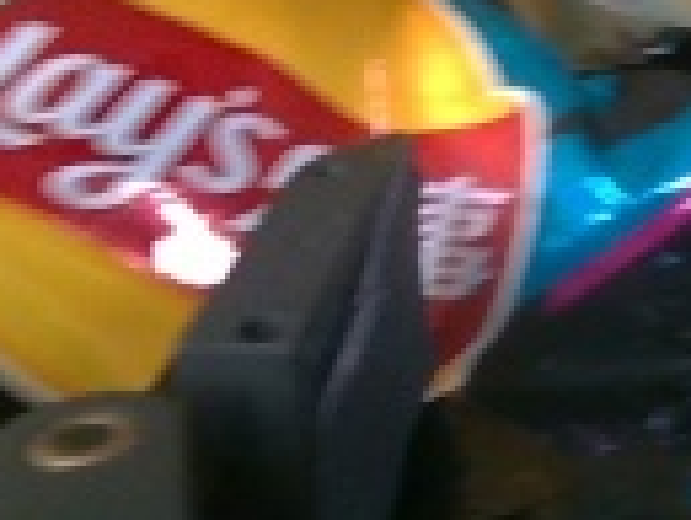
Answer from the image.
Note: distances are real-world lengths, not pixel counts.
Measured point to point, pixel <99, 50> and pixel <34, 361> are 31mm apart.
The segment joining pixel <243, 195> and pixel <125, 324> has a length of 16mm.
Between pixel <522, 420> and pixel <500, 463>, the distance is 5mm.
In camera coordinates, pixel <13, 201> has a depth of 120mm.
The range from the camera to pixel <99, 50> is 122mm.
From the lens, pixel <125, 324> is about 104mm away.
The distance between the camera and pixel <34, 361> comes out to 112mm.
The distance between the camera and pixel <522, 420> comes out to 123mm.
